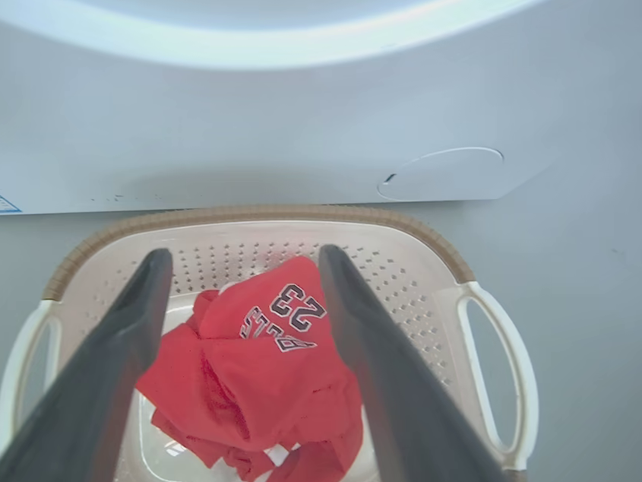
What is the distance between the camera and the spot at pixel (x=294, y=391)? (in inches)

About 10.1 inches.

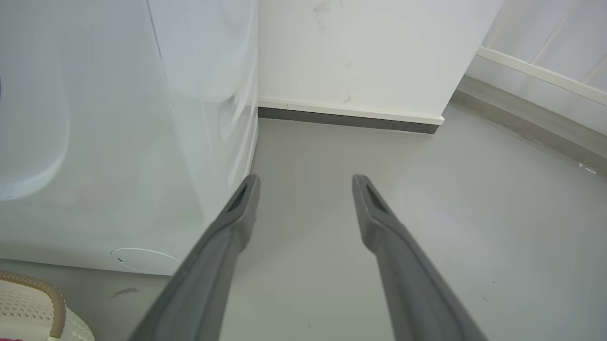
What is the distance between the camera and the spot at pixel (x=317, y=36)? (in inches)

About 27.2 inches.

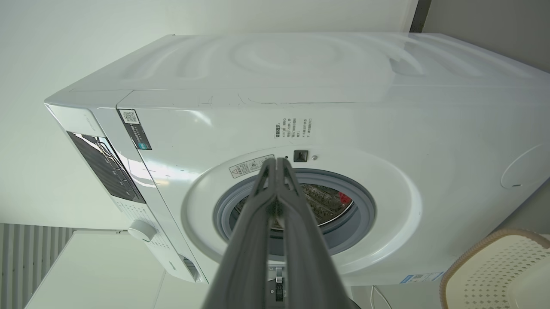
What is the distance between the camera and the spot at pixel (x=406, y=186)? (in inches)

About 14.9 inches.

